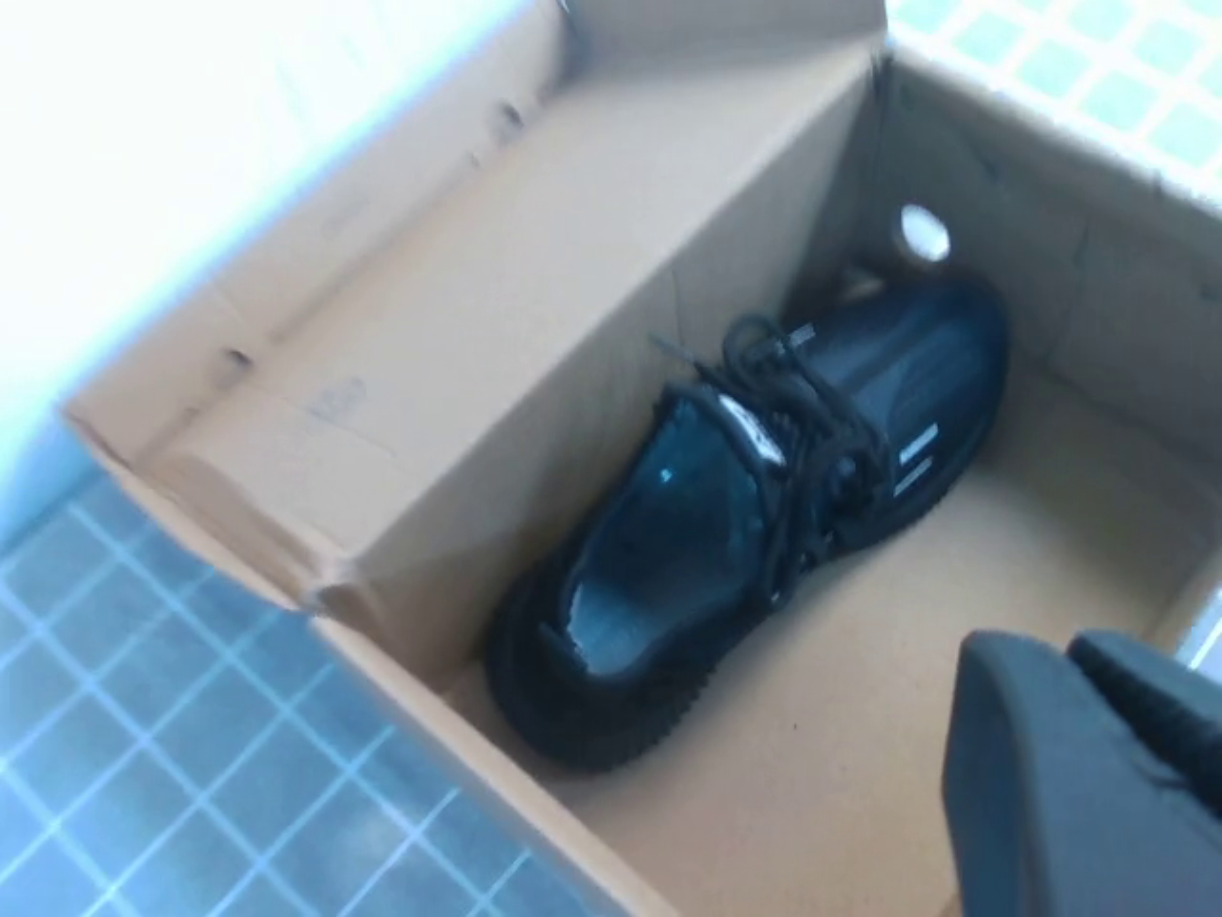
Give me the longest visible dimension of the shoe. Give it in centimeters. 27.0 cm.
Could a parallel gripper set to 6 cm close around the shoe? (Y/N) N.
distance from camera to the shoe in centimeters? 43.0 cm.
